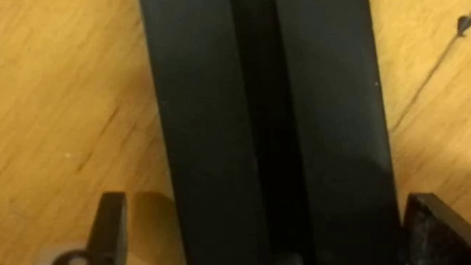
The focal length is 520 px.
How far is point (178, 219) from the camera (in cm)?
15.7
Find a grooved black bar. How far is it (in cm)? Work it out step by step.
Position in the image: (190, 31)
Endpoints: (164, 136), (249, 121)
Size in the image = sqrt((249 - 164)^2 + (136 - 121)^2) = 86 px
Actual size ≈ 2.5 cm
Depth = focal length * actual size / size in the image = 520 * 2.5 / 86 = 15.1 cm
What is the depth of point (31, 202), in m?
0.17
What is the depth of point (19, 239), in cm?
17.3
